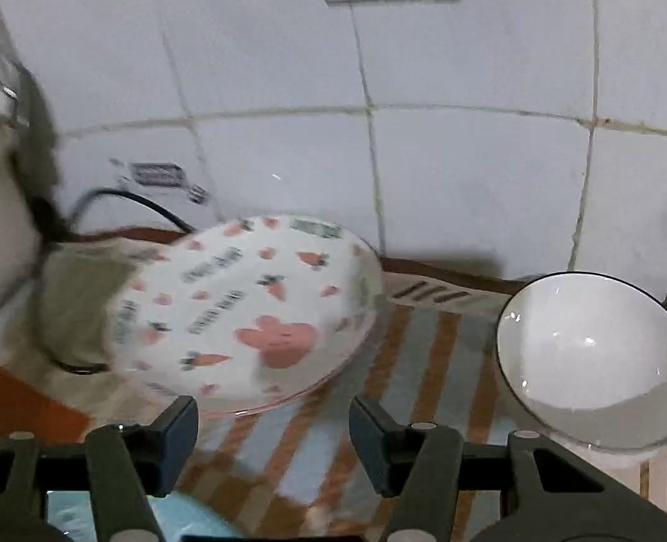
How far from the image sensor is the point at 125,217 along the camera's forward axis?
46.9 centimetres

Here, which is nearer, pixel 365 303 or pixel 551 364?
pixel 551 364

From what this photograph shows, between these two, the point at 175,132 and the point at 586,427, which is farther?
the point at 175,132

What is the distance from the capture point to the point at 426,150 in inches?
12.37

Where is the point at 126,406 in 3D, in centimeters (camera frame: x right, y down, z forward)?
(-14.3, 9.4, 29.4)

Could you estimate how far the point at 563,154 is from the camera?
0.276m

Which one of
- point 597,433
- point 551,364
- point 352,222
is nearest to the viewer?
point 597,433

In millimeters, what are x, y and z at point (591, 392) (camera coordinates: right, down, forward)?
(159, 70, 249)

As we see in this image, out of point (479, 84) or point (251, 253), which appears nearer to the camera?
point (479, 84)

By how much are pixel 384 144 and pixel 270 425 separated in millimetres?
204

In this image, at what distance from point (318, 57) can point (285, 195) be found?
0.123m

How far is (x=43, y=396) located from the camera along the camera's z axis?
0.306 metres

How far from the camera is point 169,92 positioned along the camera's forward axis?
353 mm

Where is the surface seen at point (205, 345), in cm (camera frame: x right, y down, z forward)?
(-9.1, 5.3, 32.2)

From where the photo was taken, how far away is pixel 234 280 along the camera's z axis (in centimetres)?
37.5

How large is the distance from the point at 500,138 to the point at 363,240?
12.9 cm

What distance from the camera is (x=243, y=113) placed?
0.344m

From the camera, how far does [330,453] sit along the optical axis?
250 millimetres

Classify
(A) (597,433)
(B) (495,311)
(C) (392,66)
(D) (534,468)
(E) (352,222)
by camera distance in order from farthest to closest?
(E) (352,222)
(B) (495,311)
(C) (392,66)
(A) (597,433)
(D) (534,468)

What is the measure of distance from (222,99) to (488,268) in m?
0.244

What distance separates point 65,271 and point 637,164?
0.522 meters

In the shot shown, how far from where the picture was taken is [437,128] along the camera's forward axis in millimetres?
301

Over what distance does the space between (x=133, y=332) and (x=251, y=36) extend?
23.3 cm
